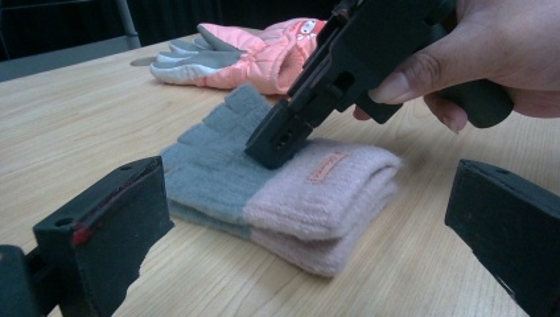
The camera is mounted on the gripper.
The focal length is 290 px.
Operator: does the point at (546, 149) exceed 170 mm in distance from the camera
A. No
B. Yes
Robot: B.
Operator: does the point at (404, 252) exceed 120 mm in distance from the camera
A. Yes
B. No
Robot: A.
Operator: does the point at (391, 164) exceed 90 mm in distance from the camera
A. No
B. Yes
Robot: B.
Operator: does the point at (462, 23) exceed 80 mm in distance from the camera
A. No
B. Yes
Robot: B.
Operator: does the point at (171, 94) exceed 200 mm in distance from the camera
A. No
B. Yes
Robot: B.
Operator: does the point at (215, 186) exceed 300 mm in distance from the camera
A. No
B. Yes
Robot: A.
